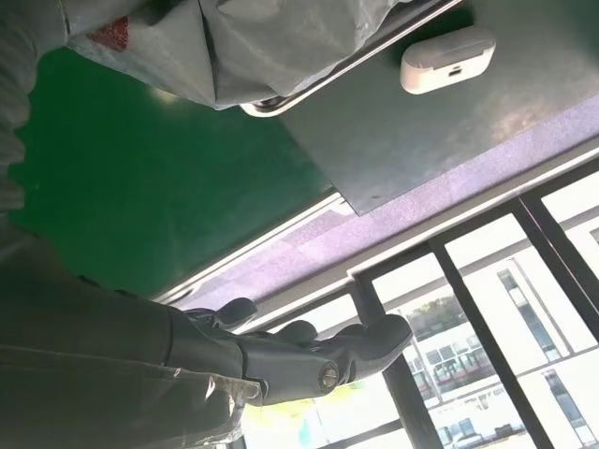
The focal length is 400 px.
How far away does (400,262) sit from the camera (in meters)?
2.39

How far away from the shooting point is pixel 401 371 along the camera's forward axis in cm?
229.5

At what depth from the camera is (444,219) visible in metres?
2.18

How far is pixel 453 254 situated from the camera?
2299 millimetres

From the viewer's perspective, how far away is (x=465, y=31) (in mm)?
346

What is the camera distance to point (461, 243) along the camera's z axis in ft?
7.50

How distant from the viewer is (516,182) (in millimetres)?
2052

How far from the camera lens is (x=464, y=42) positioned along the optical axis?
0.34m
